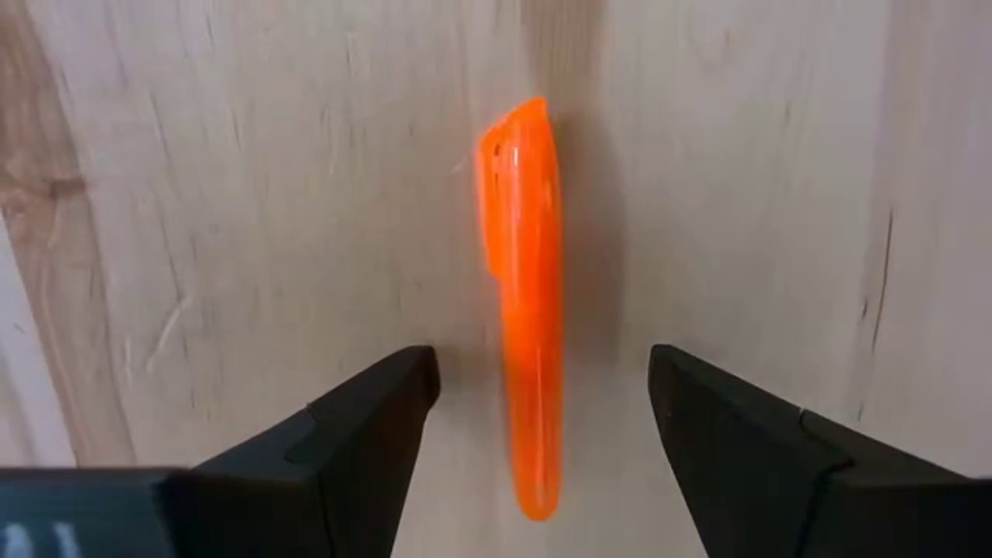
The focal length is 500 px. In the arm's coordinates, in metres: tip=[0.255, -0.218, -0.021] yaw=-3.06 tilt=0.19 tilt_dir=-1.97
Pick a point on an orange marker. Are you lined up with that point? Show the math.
Orange marker: at (524, 295)
Spot straight below the gripper: (545, 371)
Gap right in the image ≈ -0.008 m
Gap up in the image ≈ 0.023 m
Image right, in the arm's axes = (cos(yaw), sin(yaw)) = (cos(-3.06), sin(-3.06)) = (-0.997, -0.082)
Image up, in the arm's axes = (-sin(yaw), cos(yaw)) = (0.082, -0.997)
Move = gap right × image right + gap up × image up = -0.008 × (-0.997, -0.082) + 0.023 × (0.082, -0.997) = (0.010, -0.022) m
New position = tip + move = (0.255, -0.218) + (0.010, -0.022) = (0.265, -0.240) m
Distance to move = √(0.010² + (-0.022)²) = 0.024 m
Lined up (within 0.02 m)? 0.024 ≥ 0.02, so no
